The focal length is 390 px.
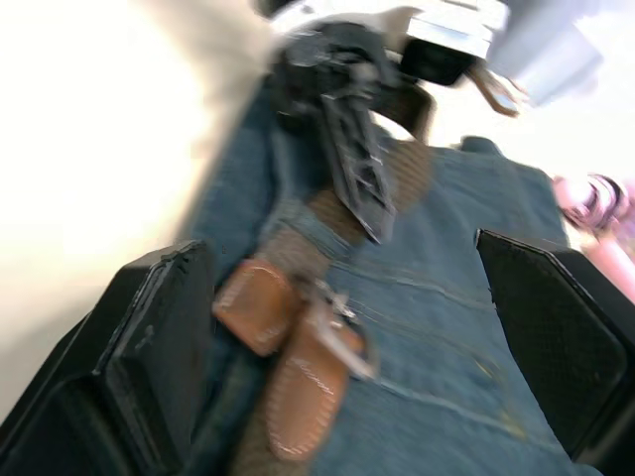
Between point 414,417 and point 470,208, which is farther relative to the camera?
point 470,208

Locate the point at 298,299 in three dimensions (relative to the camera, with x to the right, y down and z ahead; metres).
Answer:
(-0.008, 0.026, 0.154)

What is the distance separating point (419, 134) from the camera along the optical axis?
21.7 cm

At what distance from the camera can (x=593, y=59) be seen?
60.9cm

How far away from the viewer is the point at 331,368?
147 millimetres

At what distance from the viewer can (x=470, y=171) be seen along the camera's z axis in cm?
34.8

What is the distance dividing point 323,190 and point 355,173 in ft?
0.065

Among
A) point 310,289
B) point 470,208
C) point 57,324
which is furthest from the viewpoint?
point 470,208

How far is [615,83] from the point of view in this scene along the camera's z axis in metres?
0.633

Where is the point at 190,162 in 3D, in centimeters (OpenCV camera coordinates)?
(-6.5, -3.7, 20.1)

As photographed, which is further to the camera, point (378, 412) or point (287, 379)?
point (378, 412)

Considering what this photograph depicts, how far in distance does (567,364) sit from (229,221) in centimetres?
14.3

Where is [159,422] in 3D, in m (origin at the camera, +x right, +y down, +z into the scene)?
(-0.025, 0.030, 0.062)

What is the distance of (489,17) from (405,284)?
0.144 metres

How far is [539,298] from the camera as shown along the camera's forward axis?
0.247 ft

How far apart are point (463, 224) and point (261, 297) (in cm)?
21.3

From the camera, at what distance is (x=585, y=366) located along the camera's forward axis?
0.063 m

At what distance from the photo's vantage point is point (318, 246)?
0.602 feet

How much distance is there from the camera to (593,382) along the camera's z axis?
2.43 inches

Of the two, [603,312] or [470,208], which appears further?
[470,208]

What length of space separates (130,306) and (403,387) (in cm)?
15.2

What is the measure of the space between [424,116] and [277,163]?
0.296 ft

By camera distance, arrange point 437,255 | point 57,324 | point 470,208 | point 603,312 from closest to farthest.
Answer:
1. point 603,312
2. point 57,324
3. point 437,255
4. point 470,208
